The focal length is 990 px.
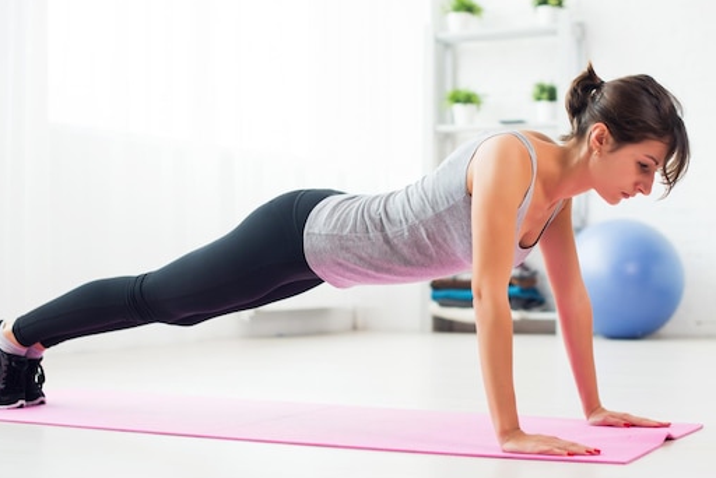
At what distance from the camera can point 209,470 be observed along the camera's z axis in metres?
1.56

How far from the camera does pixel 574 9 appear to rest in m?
5.43

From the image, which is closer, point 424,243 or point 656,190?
point 424,243

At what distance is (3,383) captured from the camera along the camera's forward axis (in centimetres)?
217

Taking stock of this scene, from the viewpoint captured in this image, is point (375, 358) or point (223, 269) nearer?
point (223, 269)

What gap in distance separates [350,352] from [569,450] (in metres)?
2.43

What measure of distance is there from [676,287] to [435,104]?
1.71m

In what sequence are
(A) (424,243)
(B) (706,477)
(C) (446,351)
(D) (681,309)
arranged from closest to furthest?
1. (B) (706,477)
2. (A) (424,243)
3. (C) (446,351)
4. (D) (681,309)

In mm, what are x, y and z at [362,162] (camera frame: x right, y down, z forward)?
(27, -421, 5488)

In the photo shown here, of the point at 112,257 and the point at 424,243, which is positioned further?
the point at 112,257

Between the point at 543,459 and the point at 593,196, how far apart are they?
392 centimetres

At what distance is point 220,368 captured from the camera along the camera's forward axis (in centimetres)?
331

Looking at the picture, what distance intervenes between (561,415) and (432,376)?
964 mm

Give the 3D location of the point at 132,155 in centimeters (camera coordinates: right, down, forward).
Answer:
(-91, -34, 402)

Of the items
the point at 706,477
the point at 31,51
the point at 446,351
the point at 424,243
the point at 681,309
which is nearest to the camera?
the point at 706,477

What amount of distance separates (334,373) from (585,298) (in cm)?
132

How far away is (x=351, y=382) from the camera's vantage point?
292 cm

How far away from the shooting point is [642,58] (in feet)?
17.4

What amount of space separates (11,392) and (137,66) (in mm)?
2091

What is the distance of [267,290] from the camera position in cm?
200

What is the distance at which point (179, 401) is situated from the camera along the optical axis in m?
2.40

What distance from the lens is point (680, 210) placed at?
518 cm

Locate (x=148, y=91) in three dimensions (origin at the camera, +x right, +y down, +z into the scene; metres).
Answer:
(-0.85, -0.60, 4.07)
